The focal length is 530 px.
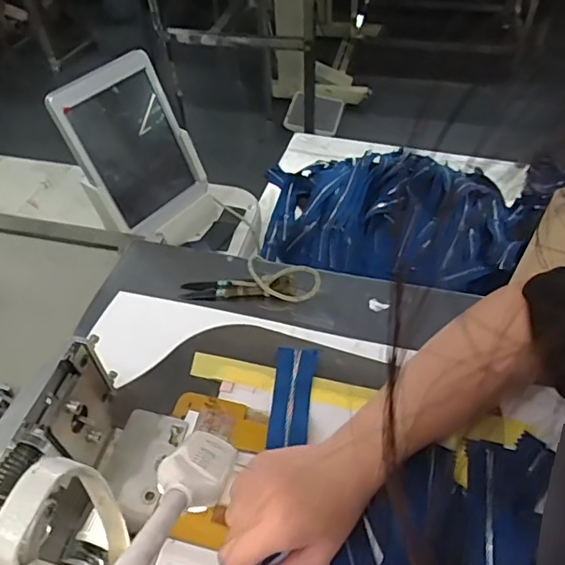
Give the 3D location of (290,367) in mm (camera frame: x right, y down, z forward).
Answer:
(7, 77, 478)

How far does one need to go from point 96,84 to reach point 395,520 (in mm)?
576

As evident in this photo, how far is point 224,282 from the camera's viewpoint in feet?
1.786

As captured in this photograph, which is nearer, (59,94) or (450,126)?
(59,94)

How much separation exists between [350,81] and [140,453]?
232.4 centimetres

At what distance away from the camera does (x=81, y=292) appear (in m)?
0.563

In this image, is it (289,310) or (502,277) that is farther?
(502,277)

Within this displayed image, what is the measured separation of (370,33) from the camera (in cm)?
267.1

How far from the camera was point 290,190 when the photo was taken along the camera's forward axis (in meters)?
1.044

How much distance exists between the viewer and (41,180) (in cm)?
89.0

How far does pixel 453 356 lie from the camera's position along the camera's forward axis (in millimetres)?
427

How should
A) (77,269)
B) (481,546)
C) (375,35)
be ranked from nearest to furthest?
(481,546), (77,269), (375,35)

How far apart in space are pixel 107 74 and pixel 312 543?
573 millimetres

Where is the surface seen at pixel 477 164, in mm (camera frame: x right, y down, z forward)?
(400, -242, 1086)

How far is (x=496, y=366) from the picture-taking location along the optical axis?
0.426 meters

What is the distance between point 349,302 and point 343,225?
36.9cm

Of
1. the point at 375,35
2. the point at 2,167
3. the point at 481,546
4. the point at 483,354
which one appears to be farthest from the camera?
the point at 375,35

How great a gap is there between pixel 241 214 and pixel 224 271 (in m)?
0.265

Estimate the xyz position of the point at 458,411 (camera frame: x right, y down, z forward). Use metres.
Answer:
(0.141, 0.103, 0.422)

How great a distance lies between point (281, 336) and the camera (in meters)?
0.502

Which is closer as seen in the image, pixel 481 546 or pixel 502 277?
pixel 481 546

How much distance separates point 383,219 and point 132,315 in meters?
0.492

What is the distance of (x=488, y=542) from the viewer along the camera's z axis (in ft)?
1.246
